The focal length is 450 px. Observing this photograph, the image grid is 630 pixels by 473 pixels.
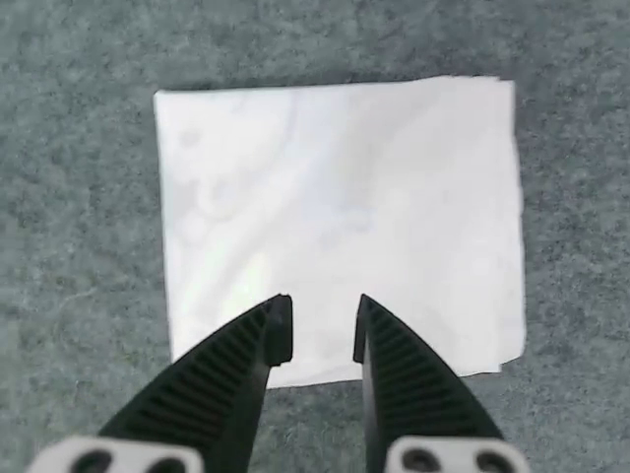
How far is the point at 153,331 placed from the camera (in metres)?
0.231

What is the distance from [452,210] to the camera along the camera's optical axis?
23.0cm

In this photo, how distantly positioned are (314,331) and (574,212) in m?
0.148

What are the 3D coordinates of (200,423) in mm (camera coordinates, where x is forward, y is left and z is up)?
(84, 21, -36)

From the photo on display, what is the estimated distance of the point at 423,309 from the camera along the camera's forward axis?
235mm

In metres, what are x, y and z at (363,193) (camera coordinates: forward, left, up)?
(0.228, -0.027, 0.020)

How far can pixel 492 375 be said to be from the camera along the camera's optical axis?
0.787ft

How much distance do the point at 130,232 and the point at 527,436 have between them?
23.6 centimetres

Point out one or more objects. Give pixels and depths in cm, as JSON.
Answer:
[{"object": "folded white shirt", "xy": [334, 217], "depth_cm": 22.9}]

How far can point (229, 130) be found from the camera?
220 mm

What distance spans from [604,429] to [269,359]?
0.228 m

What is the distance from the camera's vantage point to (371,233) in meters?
0.230

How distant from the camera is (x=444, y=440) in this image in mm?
75

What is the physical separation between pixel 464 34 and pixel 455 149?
0.055m

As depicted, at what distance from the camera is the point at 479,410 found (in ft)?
0.283
